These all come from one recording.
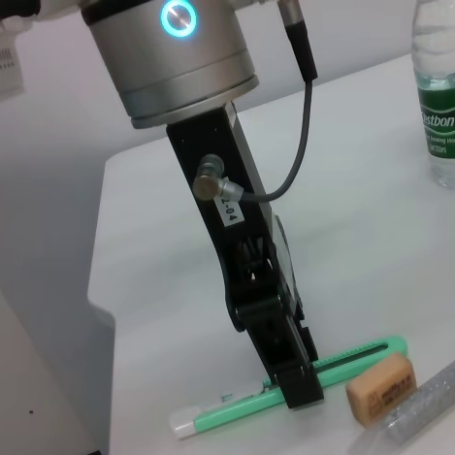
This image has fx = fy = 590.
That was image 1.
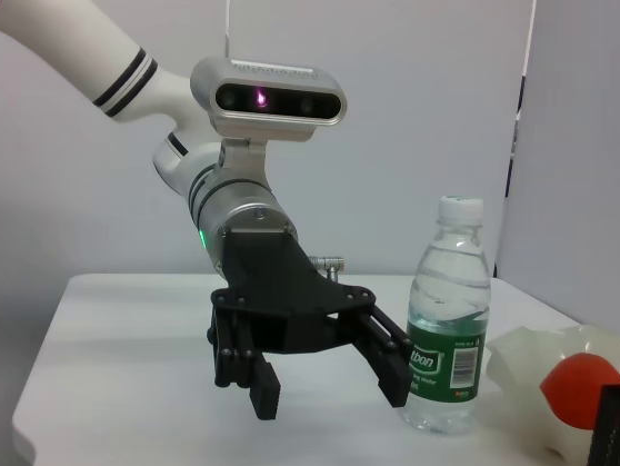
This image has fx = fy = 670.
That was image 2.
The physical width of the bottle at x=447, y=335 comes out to 2.3 inches.
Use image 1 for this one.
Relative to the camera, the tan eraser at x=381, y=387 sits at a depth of 10.6 inches.
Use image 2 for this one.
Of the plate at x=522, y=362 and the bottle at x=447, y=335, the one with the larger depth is the plate.
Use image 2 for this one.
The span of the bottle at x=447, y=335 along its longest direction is 7.0 inches.
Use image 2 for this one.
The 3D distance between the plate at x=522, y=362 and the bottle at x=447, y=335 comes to 4.5 inches.
